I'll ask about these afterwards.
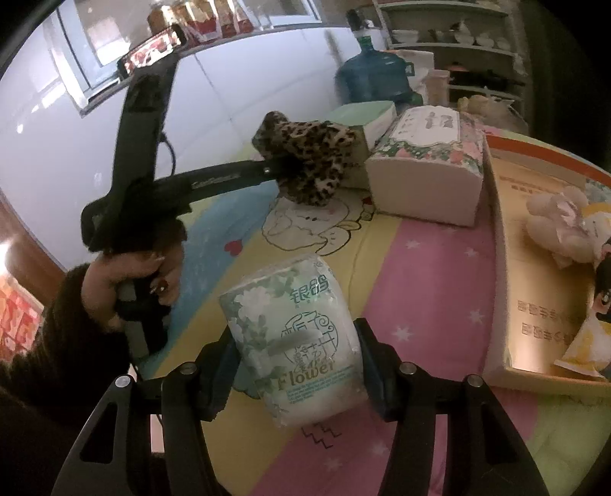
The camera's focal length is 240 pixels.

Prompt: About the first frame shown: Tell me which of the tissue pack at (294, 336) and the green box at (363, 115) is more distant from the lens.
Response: green box

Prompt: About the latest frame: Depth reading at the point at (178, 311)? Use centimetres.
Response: 20.1

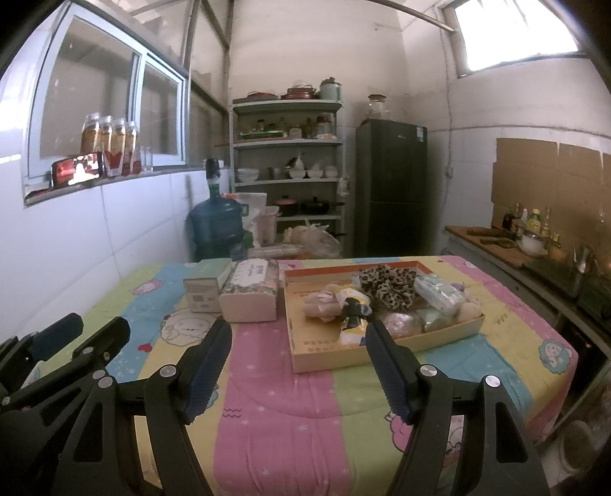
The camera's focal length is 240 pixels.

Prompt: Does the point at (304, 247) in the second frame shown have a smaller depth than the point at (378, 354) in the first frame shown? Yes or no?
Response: No.

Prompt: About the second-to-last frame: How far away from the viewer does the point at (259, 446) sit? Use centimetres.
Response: 10.4

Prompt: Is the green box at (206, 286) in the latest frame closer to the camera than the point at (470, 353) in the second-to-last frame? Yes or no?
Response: No.

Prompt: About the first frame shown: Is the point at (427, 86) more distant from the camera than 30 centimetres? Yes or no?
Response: Yes.

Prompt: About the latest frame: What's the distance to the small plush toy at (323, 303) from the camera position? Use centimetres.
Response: 34.6

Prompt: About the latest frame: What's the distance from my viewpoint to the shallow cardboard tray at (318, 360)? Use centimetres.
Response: 25.2

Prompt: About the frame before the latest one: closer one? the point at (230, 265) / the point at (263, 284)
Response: point at (263, 284)

